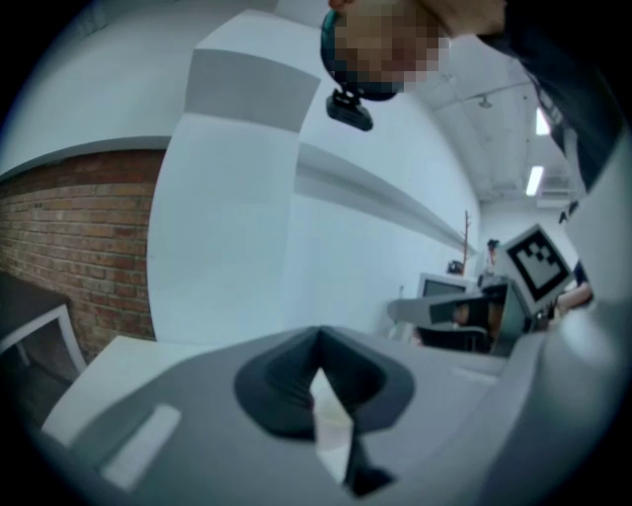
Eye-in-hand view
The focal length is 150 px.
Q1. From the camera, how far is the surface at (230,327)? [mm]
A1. 379mm

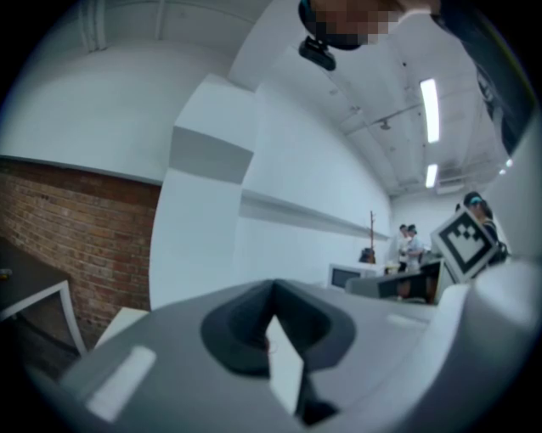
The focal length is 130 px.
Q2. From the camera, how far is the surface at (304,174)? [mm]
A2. 1075mm

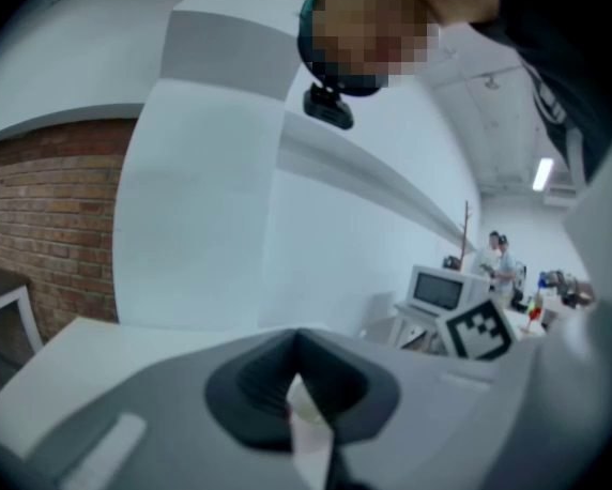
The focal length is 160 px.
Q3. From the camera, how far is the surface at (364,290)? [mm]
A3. 947mm

